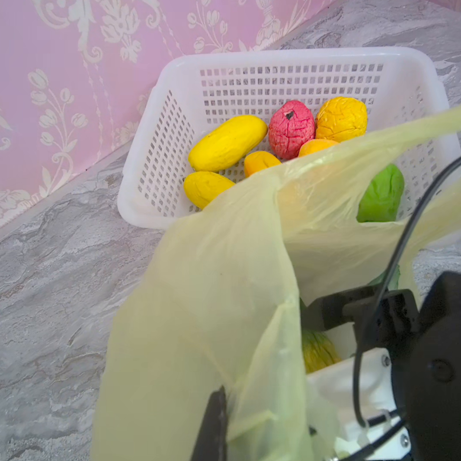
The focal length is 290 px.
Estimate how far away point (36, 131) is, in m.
0.43
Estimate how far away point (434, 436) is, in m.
0.09
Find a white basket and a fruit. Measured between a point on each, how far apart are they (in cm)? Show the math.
White basket: at (209, 88), depth ≈ 42.0 cm
Fruit: at (232, 140), depth ≈ 41.0 cm
Gap across the image ≈ 8.1 cm
Depth gap = 42.0 - 41.0 = 1.0 cm
Distance = √(gap across the image² + depth gap²) = √(8.1² + 1.0²) = 8.2 cm
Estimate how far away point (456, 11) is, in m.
0.55
